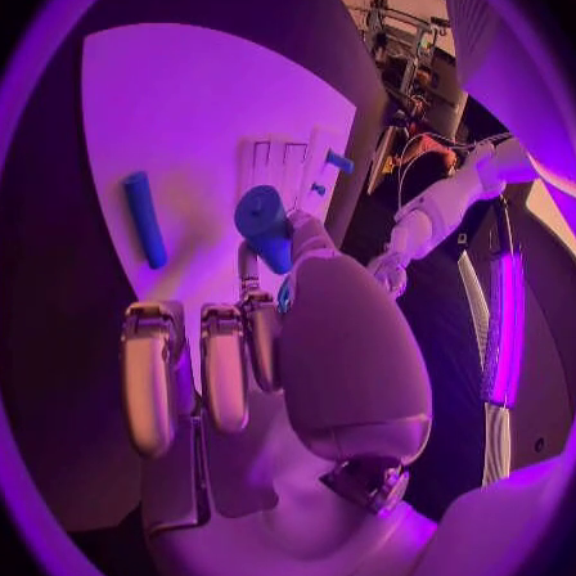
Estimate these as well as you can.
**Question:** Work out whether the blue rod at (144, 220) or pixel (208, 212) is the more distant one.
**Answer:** pixel (208, 212)

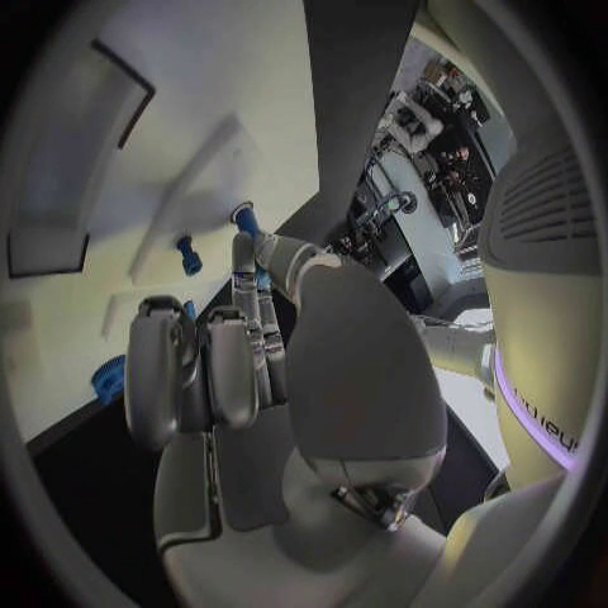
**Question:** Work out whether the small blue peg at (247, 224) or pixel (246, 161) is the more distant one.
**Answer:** the small blue peg at (247, 224)

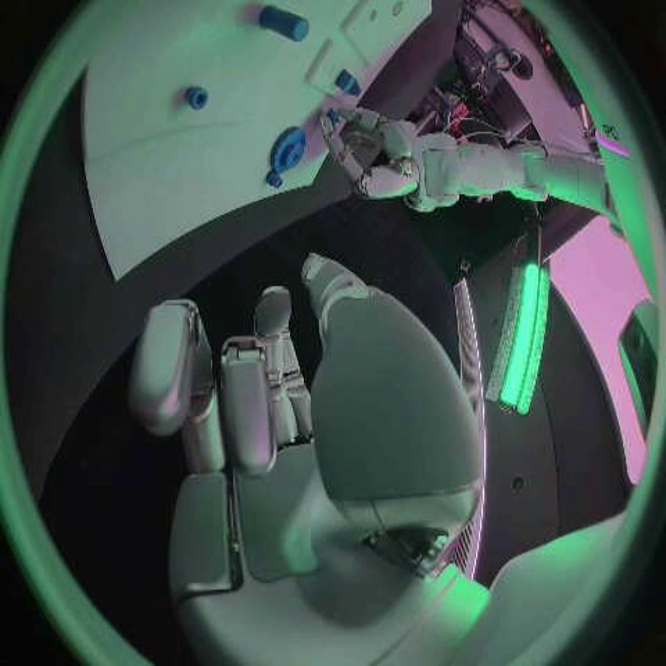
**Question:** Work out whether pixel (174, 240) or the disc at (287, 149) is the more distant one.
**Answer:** the disc at (287, 149)

